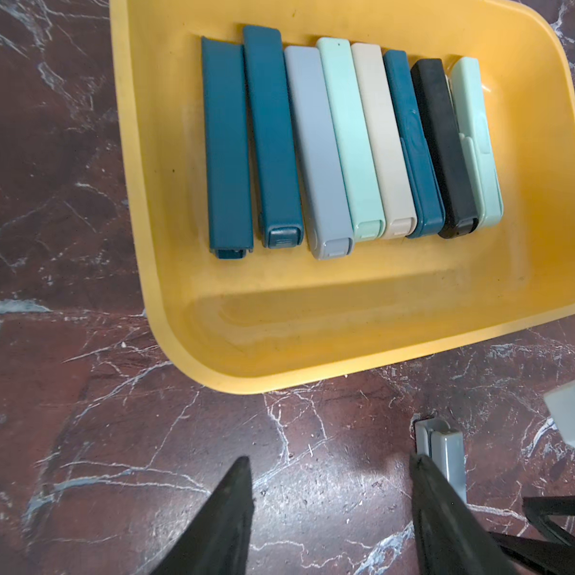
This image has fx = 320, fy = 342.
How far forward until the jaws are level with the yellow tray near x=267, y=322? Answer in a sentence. The fingertips would come level with the yellow tray after a forward move of 138 mm.
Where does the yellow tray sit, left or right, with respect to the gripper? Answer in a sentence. The lateral correction needed for the yellow tray is to the left.
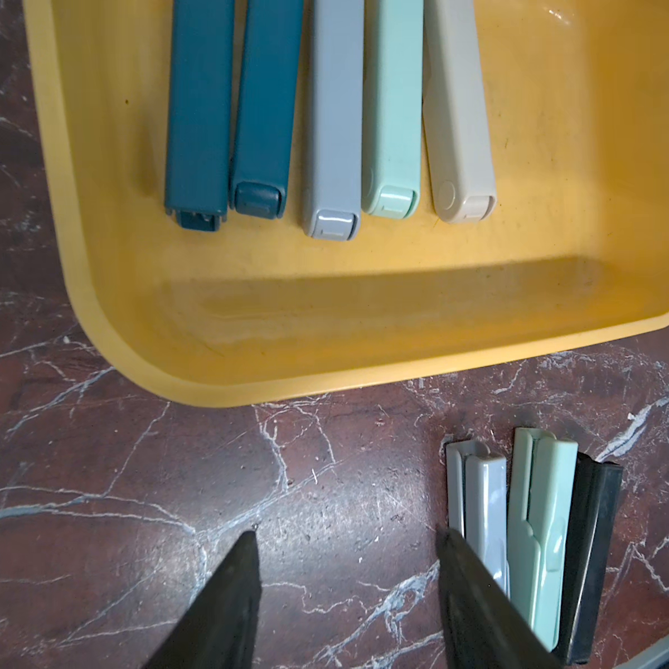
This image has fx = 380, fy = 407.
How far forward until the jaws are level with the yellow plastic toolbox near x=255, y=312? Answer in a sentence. The fingertips would come level with the yellow plastic toolbox after a forward move of 130 mm.
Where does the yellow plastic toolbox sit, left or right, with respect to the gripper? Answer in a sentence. The lateral correction needed for the yellow plastic toolbox is to the left.
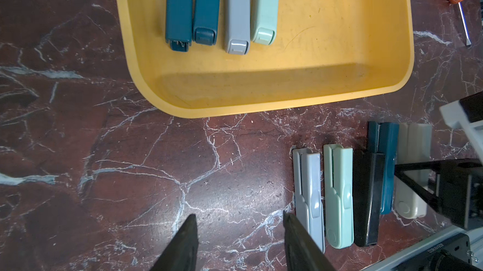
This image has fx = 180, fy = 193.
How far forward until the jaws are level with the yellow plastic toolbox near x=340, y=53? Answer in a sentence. The fingertips would come level with the yellow plastic toolbox after a forward move of 252 mm.
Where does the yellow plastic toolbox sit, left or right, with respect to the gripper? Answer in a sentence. The lateral correction needed for the yellow plastic toolbox is to the right.
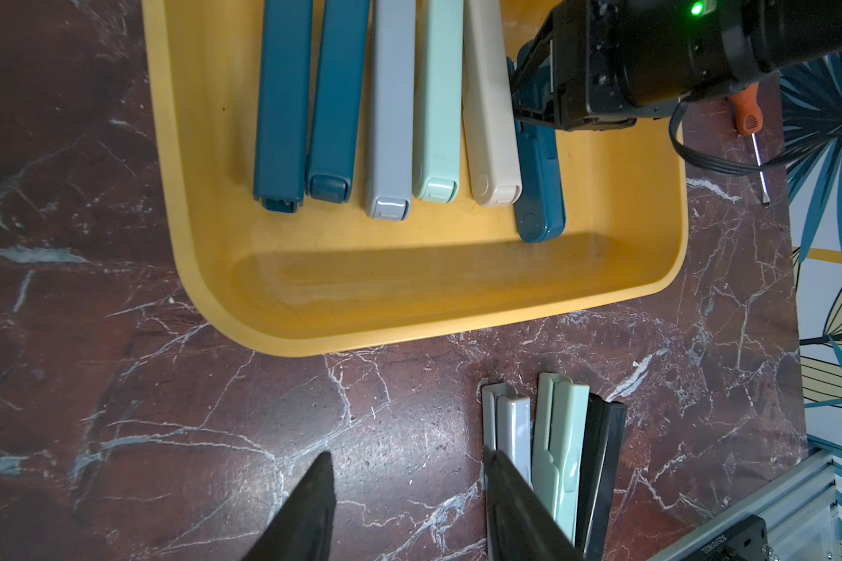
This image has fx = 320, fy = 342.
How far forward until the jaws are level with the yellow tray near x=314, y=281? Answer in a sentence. The fingertips would come level with the yellow tray after a forward move of 132 mm.
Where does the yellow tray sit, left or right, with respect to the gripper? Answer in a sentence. The lateral correction needed for the yellow tray is to the left.
